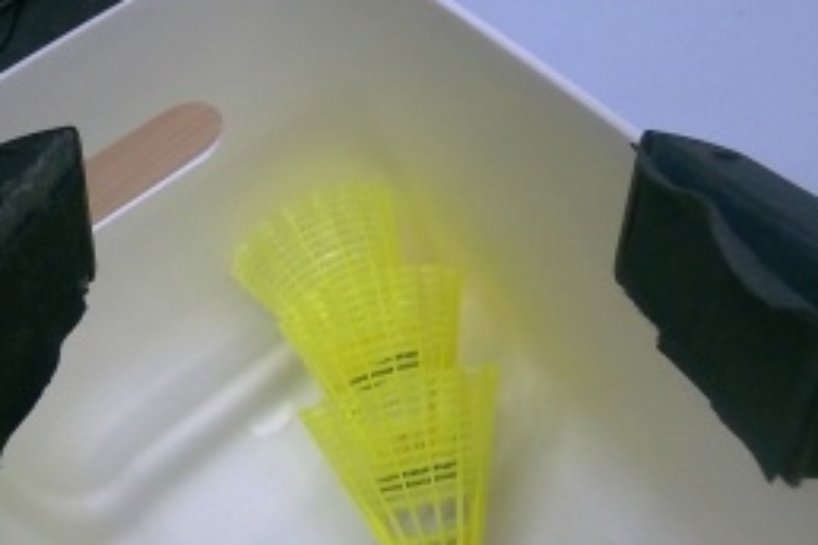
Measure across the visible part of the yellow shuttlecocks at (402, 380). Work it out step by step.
Physical size ≈ 5.5 cm
Edges: (304, 424), (461, 355)
Size in the image = sqrt((461 - 304)^2 + (424 - 355)^2) = 171 px
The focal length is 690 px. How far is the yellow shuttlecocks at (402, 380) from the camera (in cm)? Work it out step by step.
Depth = focal length * physical size / size in the image = 690 * 5.5 / 171 = 22.2 cm
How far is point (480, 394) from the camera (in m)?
0.209
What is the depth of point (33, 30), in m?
1.618
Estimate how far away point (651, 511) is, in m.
0.212
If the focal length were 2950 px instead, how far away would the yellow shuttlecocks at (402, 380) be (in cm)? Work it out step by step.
Depth = focal length * physical size / size in the image = 2950 * 5.5 / 171 = 94.9 cm
